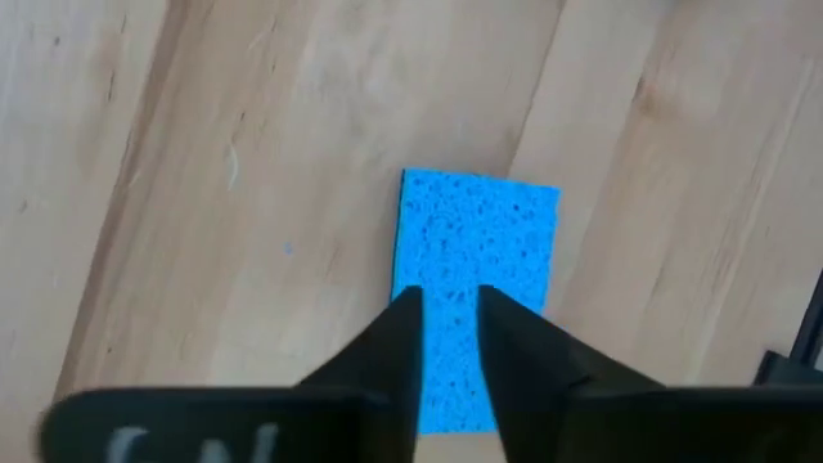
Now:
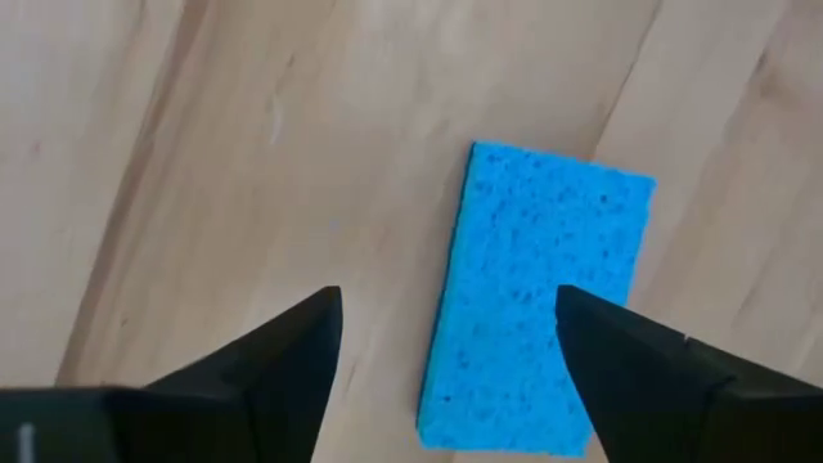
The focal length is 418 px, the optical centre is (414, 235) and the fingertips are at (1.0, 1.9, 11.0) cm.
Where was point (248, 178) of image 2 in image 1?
[213, 212]
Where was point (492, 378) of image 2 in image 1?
[438, 369]
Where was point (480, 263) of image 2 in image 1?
[416, 270]
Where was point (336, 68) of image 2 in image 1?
[281, 118]
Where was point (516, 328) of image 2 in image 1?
[454, 324]
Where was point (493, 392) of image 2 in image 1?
[440, 382]
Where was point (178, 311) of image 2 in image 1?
[158, 333]
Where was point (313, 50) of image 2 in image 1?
[260, 106]
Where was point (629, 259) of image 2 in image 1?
[545, 257]
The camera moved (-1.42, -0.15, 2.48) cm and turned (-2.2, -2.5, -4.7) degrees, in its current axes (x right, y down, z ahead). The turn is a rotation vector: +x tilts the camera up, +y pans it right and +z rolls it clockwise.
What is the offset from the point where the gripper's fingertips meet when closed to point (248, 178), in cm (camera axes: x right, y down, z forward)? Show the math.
Match in image 1: (213, 212)
Lens distortion: small, but the parallax is too slight for a reliable depth
Depth ~ 12.8 cm
Right of the camera = (x - centre x) * depth / focal length = (248 - 414) * 12.8 / 418 = -5.1 cm
Down from the camera = (y - centre y) * depth / focal length = (178 - 235) * 12.8 / 418 = -1.7 cm
From the fingertips = (right, down, depth) - fingertips = (-5.1, -1.7, 12.8) - (1.0, 1.9, 11.0) = (-6.1, -3.6, 1.8) cm
Between the fingers? no
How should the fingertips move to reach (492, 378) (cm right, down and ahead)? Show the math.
Match in image 1: (438, 369)
Lens distortion: small
Corrected for the turn = (438, 369) rotated by (2.2, 2.5, 4.7) degrees = (446, 354)
Parallax in x = 446 - 492 = -46 px
Pixels from centre = 446 - 414 = 32 px
Depth = (focal length * move right - pixels from centre * move ahead) / parallax = (418 * (-1.42) - 32 * 2.48) / (-46) = (-593.56 - 79.36) / (-46) = -672.92 / (-46) = 14.6 cm
Right of the camera = (x - centre x) * depth / focal length = (492 - 414) * 14.6 / 418 = 2.7 cm
Down from the camera = (y - centre y) * depth / focal length = (378 - 235) * 14.6 / 418 = 5.0 cm
From the fingertips = (right, down, depth) - fingertips = (2.7, 5.0, 14.6) - (1.0, 1.9, 11.0) = (1.7, 3.1, 3.6) cm
Between the fingers? no
